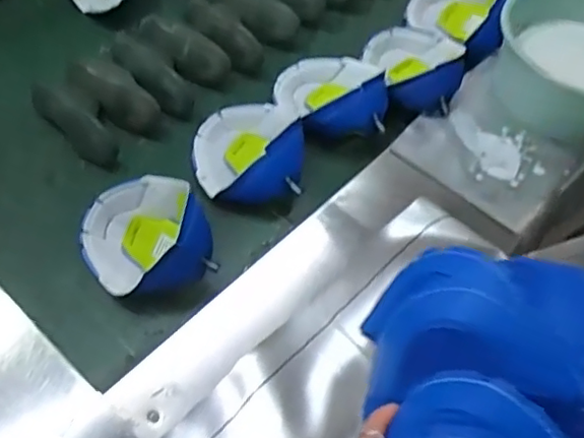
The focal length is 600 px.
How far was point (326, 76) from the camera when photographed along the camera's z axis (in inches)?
42.78

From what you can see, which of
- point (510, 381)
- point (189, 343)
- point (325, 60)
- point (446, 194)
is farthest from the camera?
point (325, 60)

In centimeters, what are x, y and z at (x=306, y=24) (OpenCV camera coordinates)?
(2.0, -36.6, 117.1)

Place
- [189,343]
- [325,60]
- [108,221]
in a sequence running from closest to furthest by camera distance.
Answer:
[189,343]
[108,221]
[325,60]

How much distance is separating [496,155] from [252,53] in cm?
43.9

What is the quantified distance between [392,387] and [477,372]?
0.064 metres

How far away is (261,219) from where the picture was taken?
94.6cm

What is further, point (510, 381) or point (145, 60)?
point (145, 60)

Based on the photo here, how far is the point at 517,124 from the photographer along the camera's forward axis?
43.14 inches

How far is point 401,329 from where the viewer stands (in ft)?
1.519

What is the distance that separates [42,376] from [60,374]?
0.023 meters

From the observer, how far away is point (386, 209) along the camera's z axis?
95.0cm

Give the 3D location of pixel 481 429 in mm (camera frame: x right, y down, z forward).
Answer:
(119, 135, 396)

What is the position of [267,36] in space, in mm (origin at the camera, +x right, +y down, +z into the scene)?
(-51, -338, 1137)

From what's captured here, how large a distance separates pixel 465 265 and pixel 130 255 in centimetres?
51.1

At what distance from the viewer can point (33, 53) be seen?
1.024m

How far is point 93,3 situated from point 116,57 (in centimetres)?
14.0

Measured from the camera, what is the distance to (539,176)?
1020 millimetres

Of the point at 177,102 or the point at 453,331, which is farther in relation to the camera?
the point at 177,102

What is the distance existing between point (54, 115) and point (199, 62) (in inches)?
11.29

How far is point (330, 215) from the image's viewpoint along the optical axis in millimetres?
922

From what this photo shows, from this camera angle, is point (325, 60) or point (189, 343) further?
point (325, 60)

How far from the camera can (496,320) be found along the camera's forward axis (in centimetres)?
43.4
